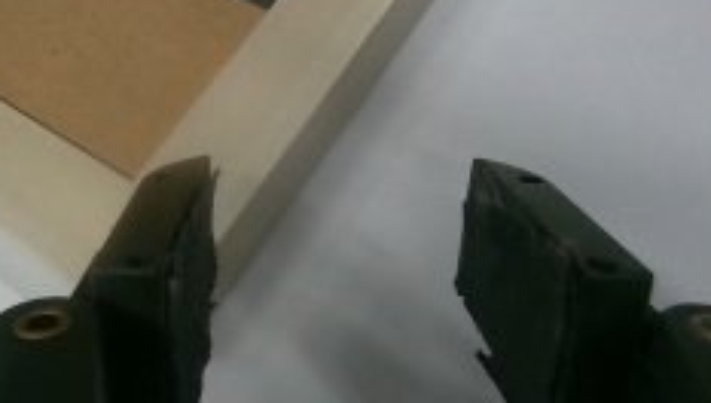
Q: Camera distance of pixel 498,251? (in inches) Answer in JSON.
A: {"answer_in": 3.5}
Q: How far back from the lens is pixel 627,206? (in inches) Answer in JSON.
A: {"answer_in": 5.4}
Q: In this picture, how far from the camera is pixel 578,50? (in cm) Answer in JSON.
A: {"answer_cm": 15.2}
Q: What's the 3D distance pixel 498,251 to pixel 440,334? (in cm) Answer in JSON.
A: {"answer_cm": 4.4}
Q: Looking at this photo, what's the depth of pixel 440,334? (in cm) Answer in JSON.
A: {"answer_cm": 12.9}
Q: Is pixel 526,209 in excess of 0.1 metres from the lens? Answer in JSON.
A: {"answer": false}
